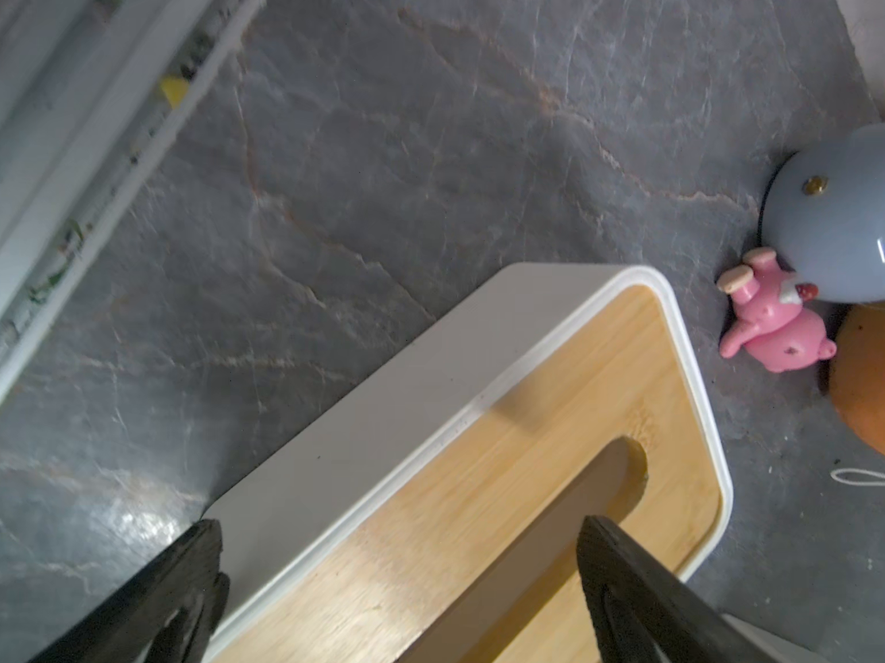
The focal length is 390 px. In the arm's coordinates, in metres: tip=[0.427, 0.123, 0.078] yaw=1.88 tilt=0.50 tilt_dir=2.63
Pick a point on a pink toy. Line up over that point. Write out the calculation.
Pink toy: pixel (778, 328)
Where the gripper would land: (400, 542)
Offset right in the image ≈ 0.238 m
Offset up in the image ≈ 0.033 m
Image right, in the arm's axes = (cos(yaw), sin(yaw)) = (cos(1.88), sin(1.88)) = (-0.304, 0.953)
Image up, in the arm's axes = (-sin(yaw), cos(yaw)) = (-0.953, -0.304)
Move = offset right × image right + offset up × image up = 0.238 × (-0.304, 0.953) + 0.033 × (-0.953, -0.304) = (-0.104, 0.217) m
Target = tip + move = (0.427, 0.123) + (-0.104, 0.217) = (0.323, 0.340) m
Length of the move = √((-0.104)² + 0.217²) = 0.241 m
Lined up before the move (within 0.02 m)? 0.241 ≥ 0.02, so no
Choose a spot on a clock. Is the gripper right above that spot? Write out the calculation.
Clock: pixel (858, 216)
Where the gripper would land: (400, 542)
Offset right in the image ≈ 0.251 m
Offset up in the image ≈ 0.088 m
Image right, in the arm's axes = (cos(yaw), sin(yaw)) = (cos(1.88), sin(1.88)) = (-0.304, 0.953)
Image up, in the arm's axes = (-sin(yaw), cos(yaw)) = (-0.953, -0.304)
Move = offset right × image right + offset up × image up = 0.251 × (-0.304, 0.953) + 0.088 × (-0.953, -0.304) = (-0.160, 0.212) m
Target = tip + move = (0.427, 0.123) + (-0.160, 0.212) = (0.267, 0.335) m
Length of the move = √((-0.160)² + 0.212²) = 0.266 m
Lined up (within 0.02 m)? 0.266 ≥ 0.02, so no
